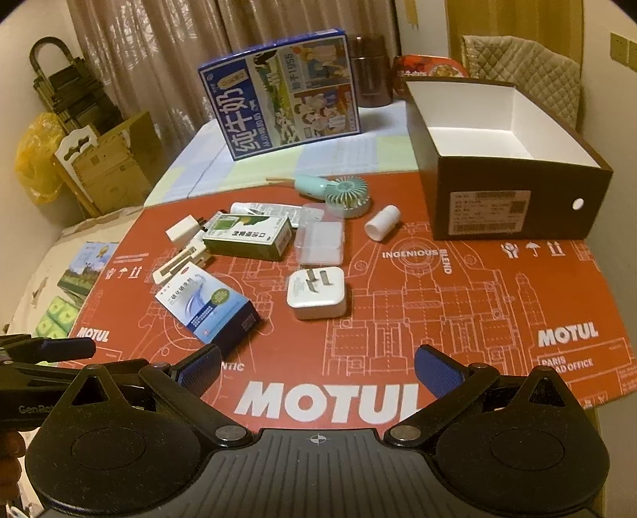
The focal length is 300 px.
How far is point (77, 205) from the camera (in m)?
1.179
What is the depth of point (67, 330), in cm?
63.7
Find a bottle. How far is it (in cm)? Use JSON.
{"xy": [368, 54], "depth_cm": 55.2}
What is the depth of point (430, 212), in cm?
35.3
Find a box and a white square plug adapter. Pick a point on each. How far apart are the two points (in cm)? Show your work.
Box: pixel (279, 94), depth ~ 48.4 cm
White square plug adapter: pixel (317, 294), depth ~ 29.6 cm
Difference in the image plane ~ 36.6 cm
Depth difference = 48.4 - 29.6 = 18.8 cm
Straight-line distance = sqrt(difference in the image plane**2 + depth difference**2) = sqrt(36.6**2 + 18.8**2) = 41.1 cm
